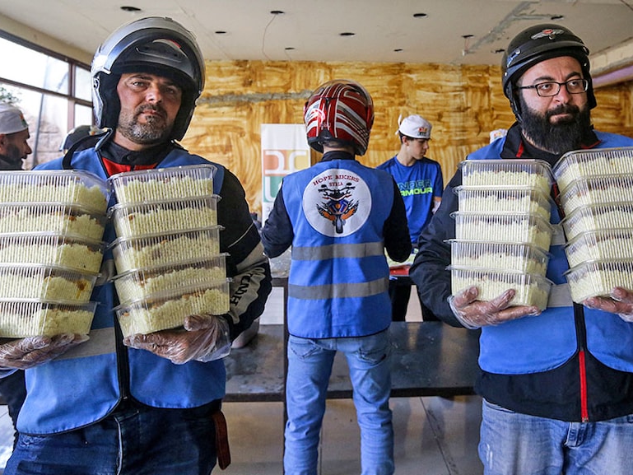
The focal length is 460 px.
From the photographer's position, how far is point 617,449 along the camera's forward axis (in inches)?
43.6

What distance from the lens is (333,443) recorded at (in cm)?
241

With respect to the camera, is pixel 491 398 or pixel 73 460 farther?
pixel 491 398

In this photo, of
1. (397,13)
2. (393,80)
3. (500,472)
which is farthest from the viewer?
(393,80)

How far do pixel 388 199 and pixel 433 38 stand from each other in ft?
16.4

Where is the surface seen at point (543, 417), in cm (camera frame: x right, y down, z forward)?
(57, 45, 115)

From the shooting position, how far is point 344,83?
6.37ft

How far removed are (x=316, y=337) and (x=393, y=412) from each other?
128 centimetres

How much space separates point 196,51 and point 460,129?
6673 mm

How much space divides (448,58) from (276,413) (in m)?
6.06

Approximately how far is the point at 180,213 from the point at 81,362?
40 centimetres

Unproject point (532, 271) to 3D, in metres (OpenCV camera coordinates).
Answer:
(0.49, 0.08, 1.03)

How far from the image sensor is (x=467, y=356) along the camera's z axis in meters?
2.42

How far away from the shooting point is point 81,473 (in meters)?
1.01

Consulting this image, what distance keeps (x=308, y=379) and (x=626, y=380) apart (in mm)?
1053

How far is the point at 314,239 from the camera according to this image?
175 cm

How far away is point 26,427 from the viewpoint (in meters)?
1.01

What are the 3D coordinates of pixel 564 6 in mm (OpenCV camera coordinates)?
(2612, -2438, 4807)

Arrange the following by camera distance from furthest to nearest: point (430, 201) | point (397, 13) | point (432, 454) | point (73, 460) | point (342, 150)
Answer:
1. point (397, 13)
2. point (430, 201)
3. point (432, 454)
4. point (342, 150)
5. point (73, 460)

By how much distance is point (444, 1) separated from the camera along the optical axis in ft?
15.5

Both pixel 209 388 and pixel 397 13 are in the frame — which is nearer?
pixel 209 388

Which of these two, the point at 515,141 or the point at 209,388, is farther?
the point at 515,141

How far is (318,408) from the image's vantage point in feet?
5.90
